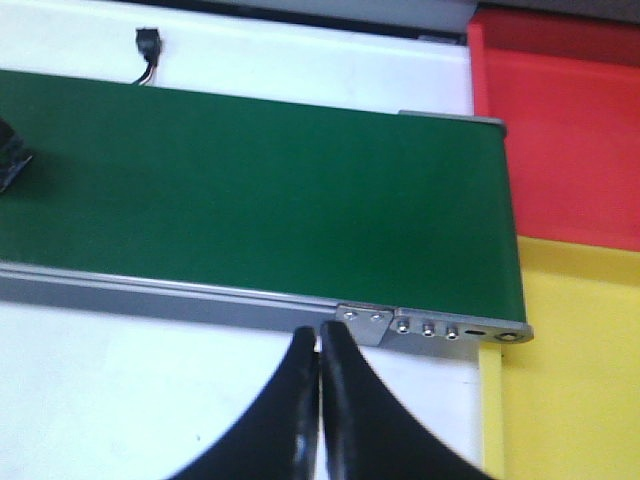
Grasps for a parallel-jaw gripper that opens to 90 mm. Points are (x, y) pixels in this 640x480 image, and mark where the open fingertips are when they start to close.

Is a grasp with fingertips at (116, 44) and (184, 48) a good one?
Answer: Yes

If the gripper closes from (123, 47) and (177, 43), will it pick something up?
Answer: Yes

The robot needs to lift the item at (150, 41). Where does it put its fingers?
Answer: [[127, 47], [172, 48]]

